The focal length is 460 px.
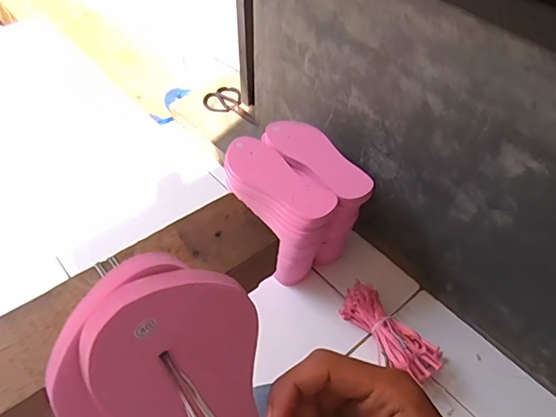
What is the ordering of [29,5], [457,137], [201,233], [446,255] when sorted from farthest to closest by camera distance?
[29,5]
[446,255]
[457,137]
[201,233]

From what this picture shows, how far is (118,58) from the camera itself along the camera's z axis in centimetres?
175.8

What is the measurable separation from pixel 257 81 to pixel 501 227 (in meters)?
0.616

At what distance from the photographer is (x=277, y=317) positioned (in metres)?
0.879

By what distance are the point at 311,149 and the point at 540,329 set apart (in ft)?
1.580

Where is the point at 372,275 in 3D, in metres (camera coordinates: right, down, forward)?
(0.188, 0.133, 0.919)

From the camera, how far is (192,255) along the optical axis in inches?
11.39

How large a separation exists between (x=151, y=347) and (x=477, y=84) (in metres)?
0.570

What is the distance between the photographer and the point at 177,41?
5.296 ft

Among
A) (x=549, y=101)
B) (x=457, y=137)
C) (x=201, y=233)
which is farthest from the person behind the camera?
(x=457, y=137)

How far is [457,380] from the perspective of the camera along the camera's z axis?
79.1cm

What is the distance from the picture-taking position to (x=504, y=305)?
0.764 m

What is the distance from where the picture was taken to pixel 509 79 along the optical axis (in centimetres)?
58.9

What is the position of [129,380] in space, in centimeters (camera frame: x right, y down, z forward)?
(-7.5, 8.6, 23.3)

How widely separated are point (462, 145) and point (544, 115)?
13.3 centimetres

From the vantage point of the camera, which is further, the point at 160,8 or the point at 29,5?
the point at 29,5

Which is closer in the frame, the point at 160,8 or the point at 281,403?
the point at 281,403

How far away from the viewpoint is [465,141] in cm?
68.7

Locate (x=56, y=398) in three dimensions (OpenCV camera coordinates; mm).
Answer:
(-109, 93, 228)

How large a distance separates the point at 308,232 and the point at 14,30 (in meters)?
1.835

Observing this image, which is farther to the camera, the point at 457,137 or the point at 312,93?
the point at 312,93

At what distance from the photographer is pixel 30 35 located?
1845mm

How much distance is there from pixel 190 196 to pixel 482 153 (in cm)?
68.4
